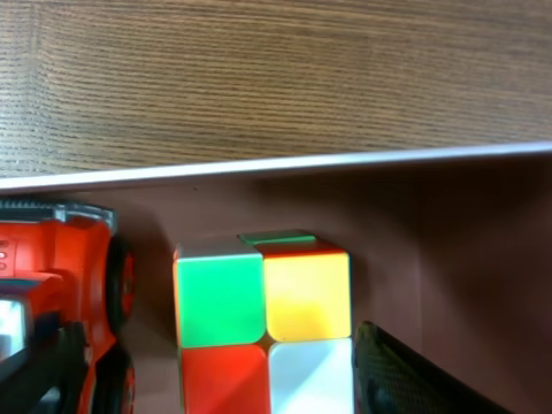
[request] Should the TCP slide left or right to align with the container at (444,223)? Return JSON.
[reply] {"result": "right"}
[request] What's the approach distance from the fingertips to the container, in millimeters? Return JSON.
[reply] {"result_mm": 64}
